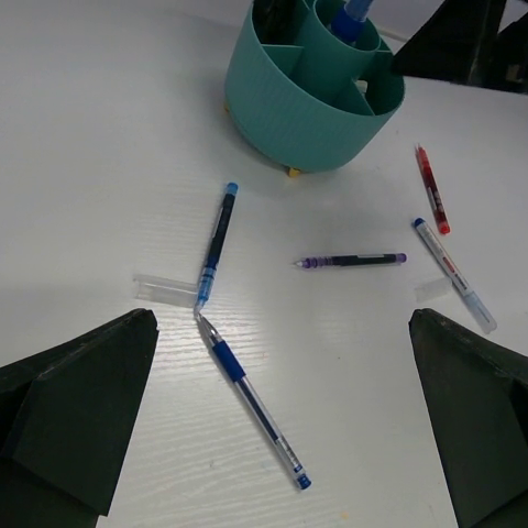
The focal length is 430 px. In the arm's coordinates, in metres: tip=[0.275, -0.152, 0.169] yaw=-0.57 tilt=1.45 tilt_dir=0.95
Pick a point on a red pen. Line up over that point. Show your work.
Red pen: at (433, 195)
Spot straight below the gripper: (184, 413)
Gap right in the image: about 0.237 m
Gap up in the image: about 0.254 m
Image right, in the arm's axes = (cos(yaw), sin(yaw)) = (cos(-0.57), sin(-0.57)) = (0.842, -0.540)
Image up, in the arm's axes = (-sin(yaw), cos(yaw)) = (0.540, 0.842)
Move = gap right * image right + gap up * image up = 0.237 * (0.842, -0.540) + 0.254 * (0.540, 0.842) = (0.337, 0.086) m
Goal = tip + move = (0.275, -0.152) + (0.337, 0.086) = (0.612, -0.066) m
Distance to move = sqrt(0.337^2 + 0.086^2) = 0.348 m
Lined up to begin with (within 0.02 m)? 0.348 >= 0.02, so no
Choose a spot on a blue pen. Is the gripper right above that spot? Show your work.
Blue pen: at (221, 351)
Spot straight below the gripper: (184, 413)
Gap right in the image: about 0.018 m
Gap up in the image: about 0.041 m
Image right, in the arm's axes = (cos(yaw), sin(yaw)) = (cos(-0.57), sin(-0.57)) = (0.842, -0.540)
Image up, in the arm's axes = (-sin(yaw), cos(yaw)) = (0.540, 0.842)
Move = gap right * image right + gap up * image up = 0.018 * (0.842, -0.540) + 0.041 * (0.540, 0.842) = (0.037, 0.025) m
Goal = tip + move = (0.275, -0.152) + (0.037, 0.025) = (0.312, -0.127) m
Distance to move = sqrt(0.037^2 + 0.025^2) = 0.045 m
Lined up (within 0.02 m)? 0.045 >= 0.02, so no
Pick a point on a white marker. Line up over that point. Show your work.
White marker: at (470, 297)
Spot straight below the gripper: (184, 413)
Gap right in the image: about 0.265 m
Gap up in the image: about 0.135 m
Image right, in the arm's axes = (cos(yaw), sin(yaw)) = (cos(-0.57), sin(-0.57)) = (0.842, -0.540)
Image up, in the arm's axes = (-sin(yaw), cos(yaw)) = (0.540, 0.842)
Move = gap right * image right + gap up * image up = 0.265 * (0.842, -0.540) + 0.135 * (0.540, 0.842) = (0.296, -0.029) m
Goal = tip + move = (0.275, -0.152) + (0.296, -0.029) = (0.571, -0.181) m
Distance to move = sqrt(0.296^2 + (-0.029)^2) = 0.297 m
Lined up to begin with (within 0.02 m)? 0.297 >= 0.02, so no
